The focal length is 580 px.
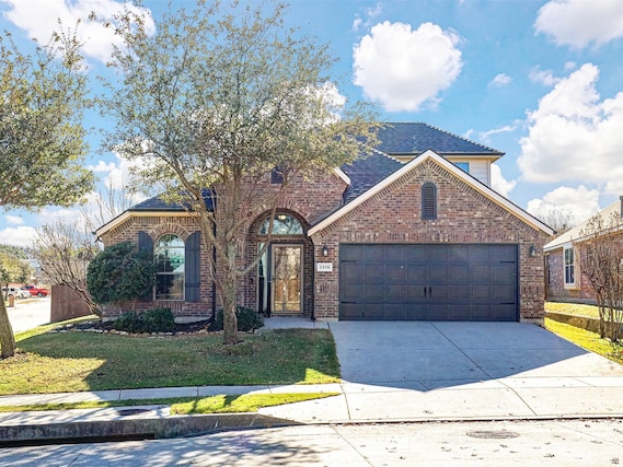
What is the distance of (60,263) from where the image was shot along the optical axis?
63.5 feet

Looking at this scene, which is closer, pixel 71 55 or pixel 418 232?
pixel 71 55

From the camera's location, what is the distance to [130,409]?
8.62 m

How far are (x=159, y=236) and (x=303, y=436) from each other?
1103cm

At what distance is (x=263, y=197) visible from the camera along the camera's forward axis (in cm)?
1705

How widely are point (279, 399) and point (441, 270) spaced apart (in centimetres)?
795

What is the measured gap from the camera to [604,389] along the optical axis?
383 inches

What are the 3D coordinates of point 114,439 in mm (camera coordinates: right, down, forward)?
(-2746, 2868, 7990)

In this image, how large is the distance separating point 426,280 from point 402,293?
0.75 metres

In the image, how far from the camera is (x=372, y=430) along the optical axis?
7855 millimetres

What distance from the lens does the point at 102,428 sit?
7.95 meters

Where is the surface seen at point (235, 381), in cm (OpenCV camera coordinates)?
(-136, 266, 1034)

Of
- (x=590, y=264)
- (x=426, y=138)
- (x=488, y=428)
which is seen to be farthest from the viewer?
(x=426, y=138)

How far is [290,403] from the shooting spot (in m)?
9.02

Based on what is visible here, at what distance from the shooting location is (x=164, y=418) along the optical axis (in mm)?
8123

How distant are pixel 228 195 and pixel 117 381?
15.1 feet

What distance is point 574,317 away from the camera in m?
16.7

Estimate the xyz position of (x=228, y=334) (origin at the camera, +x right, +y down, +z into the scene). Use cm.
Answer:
(-184, 223, 1270)

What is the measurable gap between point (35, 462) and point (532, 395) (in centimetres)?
739

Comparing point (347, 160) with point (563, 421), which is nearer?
point (563, 421)

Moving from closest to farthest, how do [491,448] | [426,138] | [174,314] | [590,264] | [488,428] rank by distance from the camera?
[491,448] < [488,428] < [590,264] < [174,314] < [426,138]

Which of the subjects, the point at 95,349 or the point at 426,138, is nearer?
the point at 95,349

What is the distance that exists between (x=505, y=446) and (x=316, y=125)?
7.77 metres
